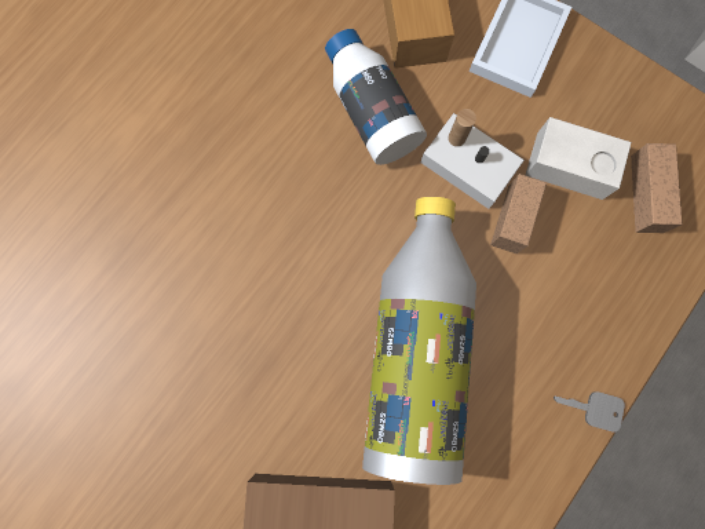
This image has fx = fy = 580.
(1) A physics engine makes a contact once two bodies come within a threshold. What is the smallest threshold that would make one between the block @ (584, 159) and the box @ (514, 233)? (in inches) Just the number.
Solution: 0.6
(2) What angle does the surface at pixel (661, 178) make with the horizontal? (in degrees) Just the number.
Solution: 0
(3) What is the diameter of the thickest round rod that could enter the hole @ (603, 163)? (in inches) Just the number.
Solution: 0.8
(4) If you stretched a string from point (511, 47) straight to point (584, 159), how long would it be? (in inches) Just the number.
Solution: 4.8
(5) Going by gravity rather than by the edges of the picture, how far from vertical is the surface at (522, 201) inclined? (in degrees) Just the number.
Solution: 90
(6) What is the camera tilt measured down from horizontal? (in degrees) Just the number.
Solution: 79
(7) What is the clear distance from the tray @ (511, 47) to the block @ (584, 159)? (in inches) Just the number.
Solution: 1.3
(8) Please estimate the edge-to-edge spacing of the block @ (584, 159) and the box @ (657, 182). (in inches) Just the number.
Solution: 0.5
